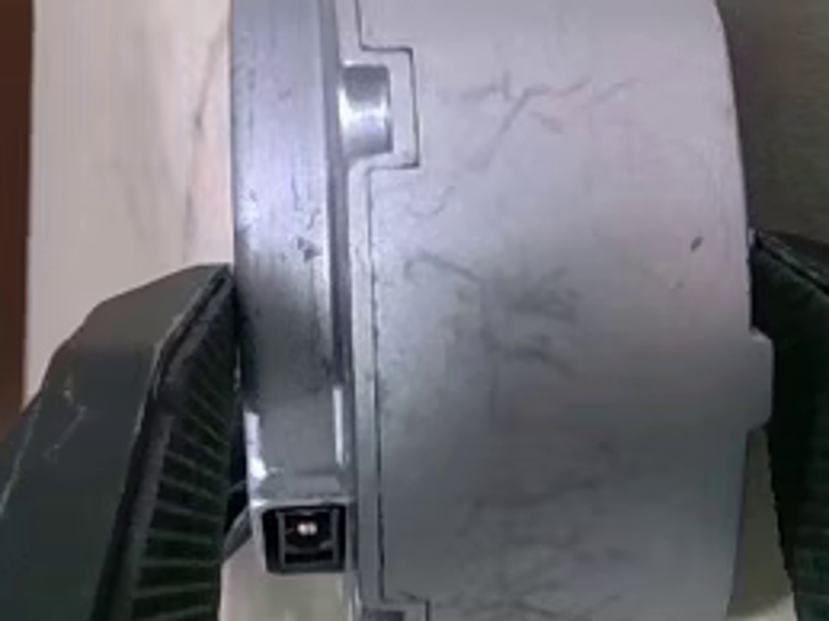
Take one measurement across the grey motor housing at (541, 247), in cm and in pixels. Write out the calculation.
Physical span: about 3.7 cm
Endpoints: (239, 265), (744, 236)
Span in the image = sqrt((744 - 239)^2 + (265 - 236)^2) = 506 px
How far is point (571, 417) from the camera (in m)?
0.083
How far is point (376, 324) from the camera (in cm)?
8.1
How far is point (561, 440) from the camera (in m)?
0.083
